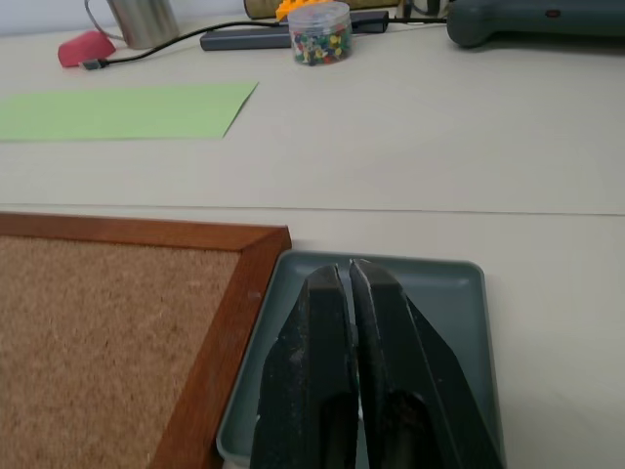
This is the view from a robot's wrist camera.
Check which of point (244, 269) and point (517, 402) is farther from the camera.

It would be point (244, 269).

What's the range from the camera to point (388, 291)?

About 75 millimetres from the camera.

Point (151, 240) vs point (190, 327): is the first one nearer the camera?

no

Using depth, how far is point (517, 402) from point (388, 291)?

roughly 94 millimetres

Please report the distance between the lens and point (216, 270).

I'd say 184 millimetres.

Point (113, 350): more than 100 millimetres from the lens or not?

yes

